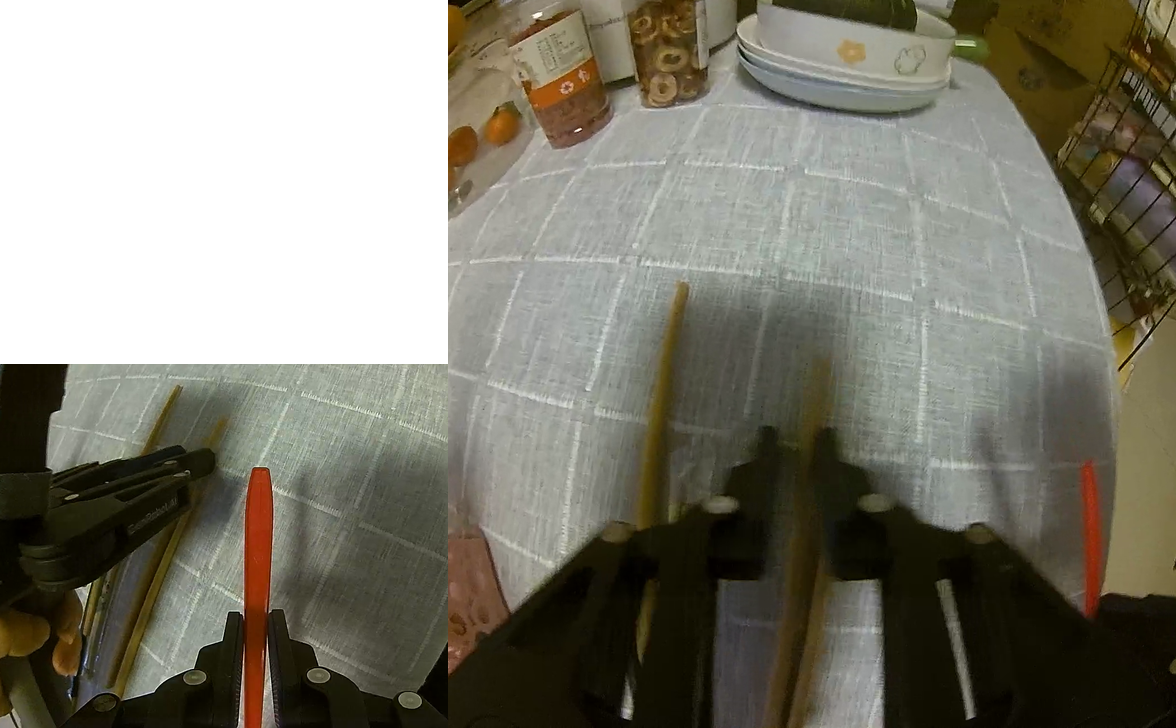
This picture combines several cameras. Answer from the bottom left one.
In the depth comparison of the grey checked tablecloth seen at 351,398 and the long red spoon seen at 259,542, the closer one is the long red spoon.
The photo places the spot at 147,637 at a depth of 215mm.
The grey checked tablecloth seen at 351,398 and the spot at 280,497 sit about 86mm from each other.
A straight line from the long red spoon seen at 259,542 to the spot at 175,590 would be 105mm long.
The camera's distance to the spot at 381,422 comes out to 155mm.
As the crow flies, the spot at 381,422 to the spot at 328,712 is 169mm.
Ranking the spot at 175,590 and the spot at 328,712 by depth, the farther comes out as the spot at 175,590.
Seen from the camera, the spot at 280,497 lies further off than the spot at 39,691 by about 58mm.
